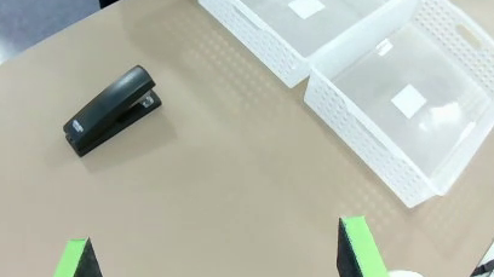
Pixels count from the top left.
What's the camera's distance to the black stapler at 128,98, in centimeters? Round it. Roughly 48 centimeters.
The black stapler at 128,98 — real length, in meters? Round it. around 0.11 meters
